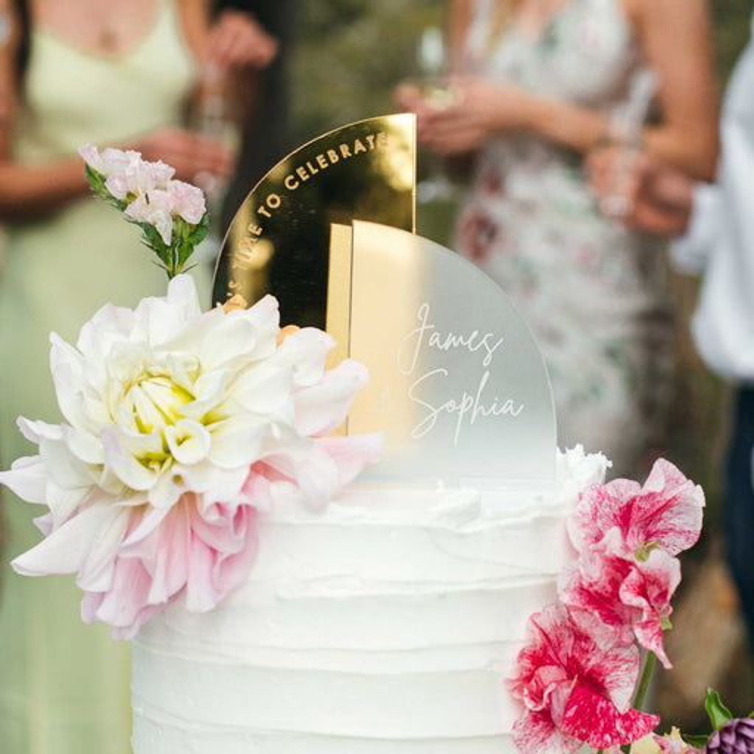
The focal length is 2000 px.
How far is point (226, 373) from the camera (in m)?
0.581
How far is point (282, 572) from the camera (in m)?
0.605
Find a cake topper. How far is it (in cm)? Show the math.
Pixel: (396, 309)
Opposite edges: (282, 162), (526, 477)
Size in pixels = sqrt((526 - 282)**2 + (477 - 162)**2) = 398 px
Physical size ~ 13.0 cm
Distance from the camera = focal length * physical size / size in pixels = 2000 * 13.0 / 398 = 65.3 cm
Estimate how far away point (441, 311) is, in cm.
65.4
